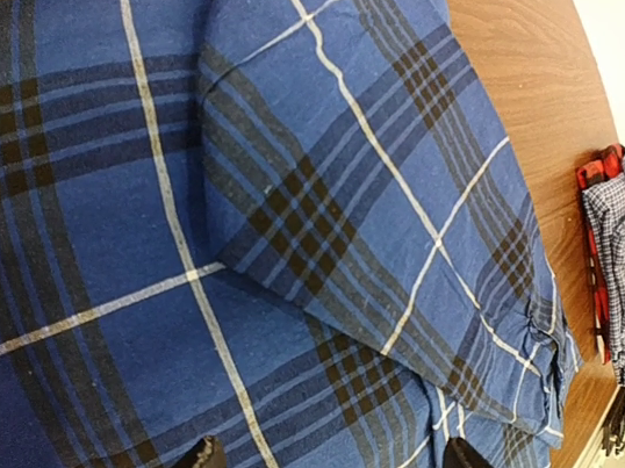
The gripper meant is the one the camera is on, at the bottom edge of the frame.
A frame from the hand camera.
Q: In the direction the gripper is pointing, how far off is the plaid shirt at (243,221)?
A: 5.1 cm
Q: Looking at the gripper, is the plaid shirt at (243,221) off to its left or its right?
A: left
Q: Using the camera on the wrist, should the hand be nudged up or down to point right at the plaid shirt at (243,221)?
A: up
